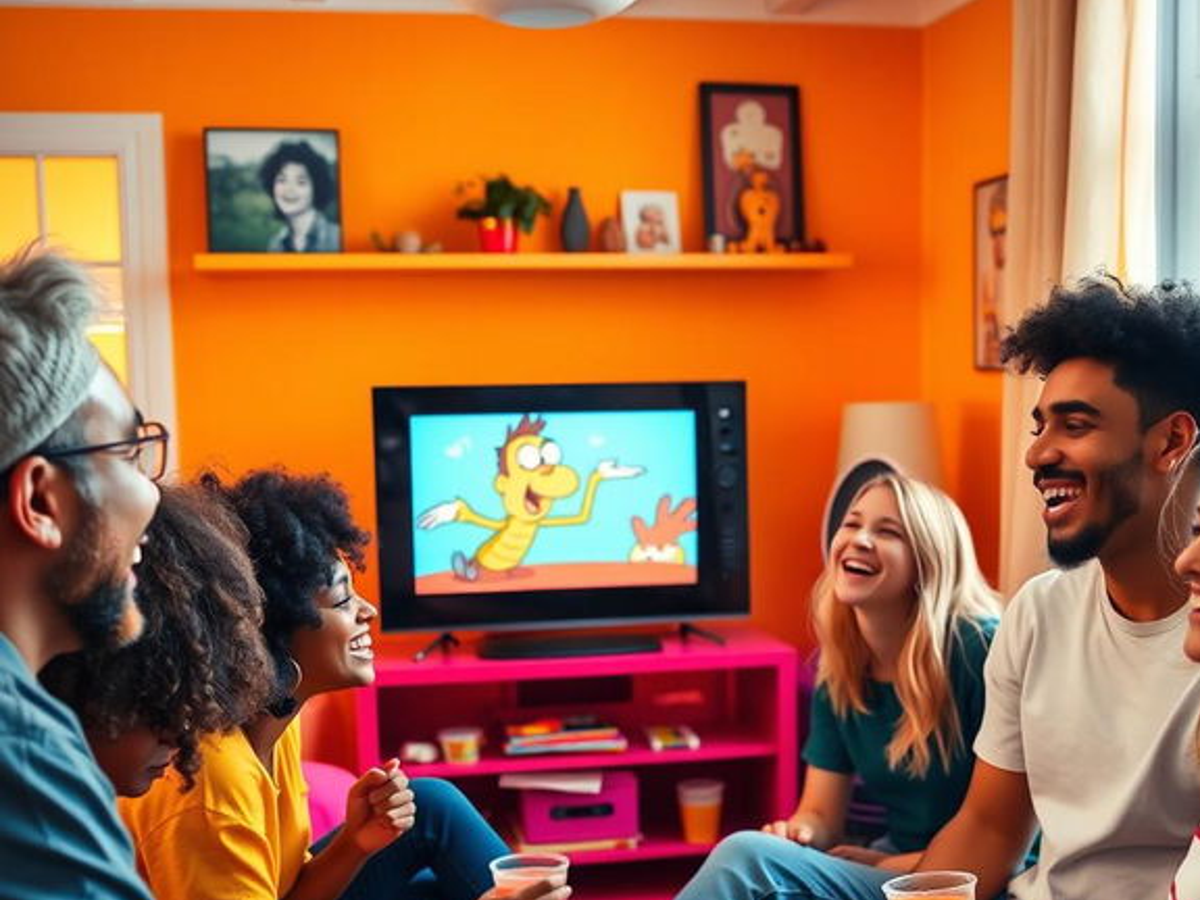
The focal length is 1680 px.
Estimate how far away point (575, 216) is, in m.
4.75
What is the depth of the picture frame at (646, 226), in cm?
485.2
